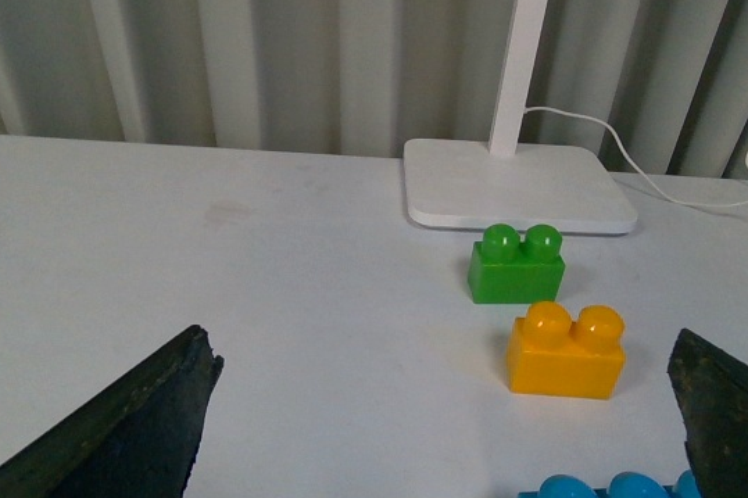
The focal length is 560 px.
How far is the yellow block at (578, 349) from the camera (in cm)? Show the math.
True span ≈ 6.8 cm
Edges: (509, 345), (623, 353)
Span in the image = √((623 − 509)² + (353 − 345)²) = 114 px
Distance from the camera = focal length × true span / span in the image = 560 × 6.8 / 114 = 33.4 cm
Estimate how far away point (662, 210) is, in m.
0.570
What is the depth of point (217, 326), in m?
0.393
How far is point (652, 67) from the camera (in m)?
0.620
